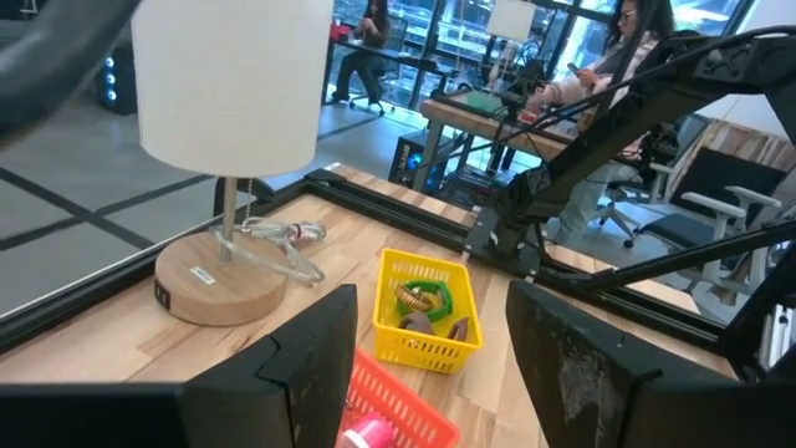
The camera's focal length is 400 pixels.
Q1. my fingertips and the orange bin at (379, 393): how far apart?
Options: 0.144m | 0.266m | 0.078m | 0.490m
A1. 0.266m

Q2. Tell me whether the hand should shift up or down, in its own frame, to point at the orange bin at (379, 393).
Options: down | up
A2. down

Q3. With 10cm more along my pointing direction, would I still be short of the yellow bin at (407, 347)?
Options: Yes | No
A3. Yes

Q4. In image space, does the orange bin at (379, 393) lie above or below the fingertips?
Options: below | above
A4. below

